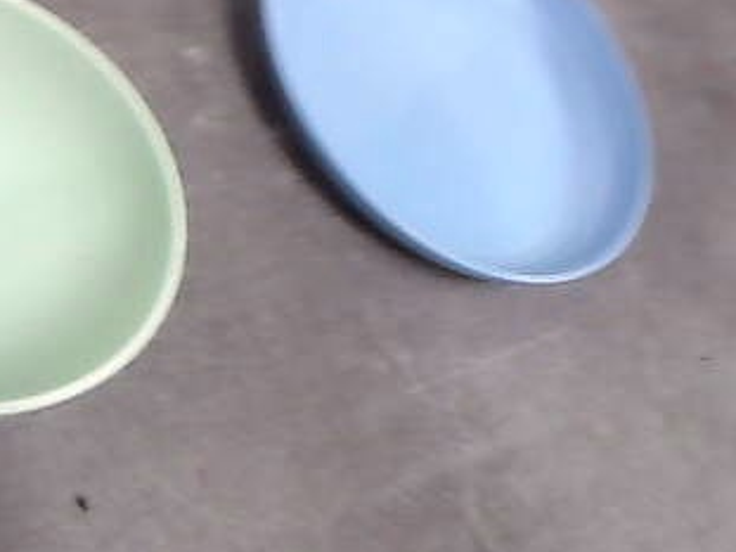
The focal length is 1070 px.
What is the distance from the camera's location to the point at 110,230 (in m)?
0.329

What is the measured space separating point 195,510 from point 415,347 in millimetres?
121

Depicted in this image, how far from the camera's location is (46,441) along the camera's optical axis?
0.323 meters

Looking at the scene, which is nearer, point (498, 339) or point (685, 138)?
point (498, 339)

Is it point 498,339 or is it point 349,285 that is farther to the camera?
point 498,339

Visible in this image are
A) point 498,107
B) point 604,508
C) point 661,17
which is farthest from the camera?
point 661,17

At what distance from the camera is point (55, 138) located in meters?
0.337

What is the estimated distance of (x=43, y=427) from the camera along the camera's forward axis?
325 millimetres

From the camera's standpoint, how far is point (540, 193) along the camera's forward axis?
1.625 ft

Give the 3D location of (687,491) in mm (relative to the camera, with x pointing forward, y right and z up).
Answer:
(472, 137, -93)

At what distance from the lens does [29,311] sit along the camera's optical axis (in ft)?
1.053

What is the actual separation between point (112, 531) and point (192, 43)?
0.653 ft

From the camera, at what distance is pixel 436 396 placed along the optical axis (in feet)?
1.368

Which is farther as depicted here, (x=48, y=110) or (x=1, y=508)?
(x=48, y=110)

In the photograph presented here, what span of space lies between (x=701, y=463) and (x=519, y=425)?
0.334ft

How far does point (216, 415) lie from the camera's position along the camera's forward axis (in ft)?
1.180

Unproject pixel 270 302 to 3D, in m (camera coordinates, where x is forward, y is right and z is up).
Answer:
(0.393, -0.035, -0.009)

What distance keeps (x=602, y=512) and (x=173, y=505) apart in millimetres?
188

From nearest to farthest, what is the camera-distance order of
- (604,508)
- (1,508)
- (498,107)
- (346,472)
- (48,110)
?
(1,508), (48,110), (346,472), (604,508), (498,107)

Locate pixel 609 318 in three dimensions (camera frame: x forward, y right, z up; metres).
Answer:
(0.492, 0.107, -0.020)

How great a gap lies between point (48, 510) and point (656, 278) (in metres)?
0.319

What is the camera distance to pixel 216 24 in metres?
0.437

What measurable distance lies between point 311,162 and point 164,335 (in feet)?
0.351
